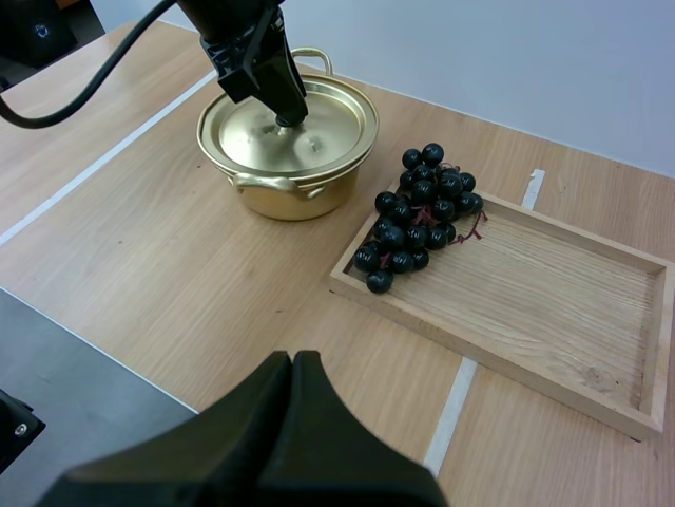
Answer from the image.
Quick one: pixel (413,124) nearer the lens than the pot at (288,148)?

no

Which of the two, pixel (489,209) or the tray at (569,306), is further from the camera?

pixel (489,209)

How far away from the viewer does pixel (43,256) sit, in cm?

approx. 38.8 cm

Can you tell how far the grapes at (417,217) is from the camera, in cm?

approx. 37.1 cm

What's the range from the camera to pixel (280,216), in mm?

approx. 399 mm

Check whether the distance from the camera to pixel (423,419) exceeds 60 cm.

no

